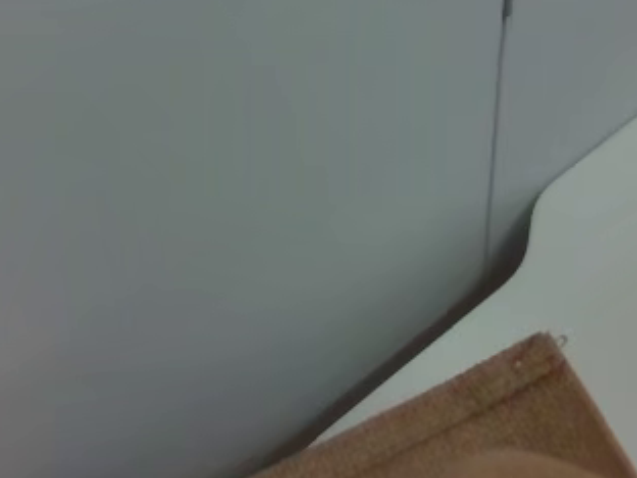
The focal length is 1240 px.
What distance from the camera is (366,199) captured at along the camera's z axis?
49.7 centimetres

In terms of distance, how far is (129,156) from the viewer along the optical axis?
38.8 cm

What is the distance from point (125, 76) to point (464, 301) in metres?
0.275

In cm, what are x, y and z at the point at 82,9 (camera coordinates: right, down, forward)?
(-6.6, -6.4, 34.1)

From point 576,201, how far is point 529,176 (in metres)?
0.023

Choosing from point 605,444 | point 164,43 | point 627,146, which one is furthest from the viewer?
point 627,146

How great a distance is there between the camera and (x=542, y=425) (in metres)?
0.462

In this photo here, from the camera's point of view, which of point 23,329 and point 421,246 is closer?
point 23,329

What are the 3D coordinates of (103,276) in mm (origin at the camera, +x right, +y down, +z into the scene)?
(-72, 13, 412)

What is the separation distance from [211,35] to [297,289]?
14.5 cm

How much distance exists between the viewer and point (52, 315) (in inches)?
15.96

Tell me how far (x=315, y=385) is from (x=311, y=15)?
19.6 centimetres

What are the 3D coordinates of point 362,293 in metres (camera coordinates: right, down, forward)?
(0.018, 0.023, 0.535)

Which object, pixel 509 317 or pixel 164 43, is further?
pixel 509 317

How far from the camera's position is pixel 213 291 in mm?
461

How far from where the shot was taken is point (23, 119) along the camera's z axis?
34.8 centimetres

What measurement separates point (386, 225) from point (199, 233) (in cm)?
11.0

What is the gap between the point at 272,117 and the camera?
427 millimetres

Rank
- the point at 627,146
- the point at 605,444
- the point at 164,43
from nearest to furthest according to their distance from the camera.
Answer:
the point at 164,43 < the point at 605,444 < the point at 627,146

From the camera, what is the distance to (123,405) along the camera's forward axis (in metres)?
0.461

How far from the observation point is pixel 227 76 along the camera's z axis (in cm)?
39.9

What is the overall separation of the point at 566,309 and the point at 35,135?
25.6 cm
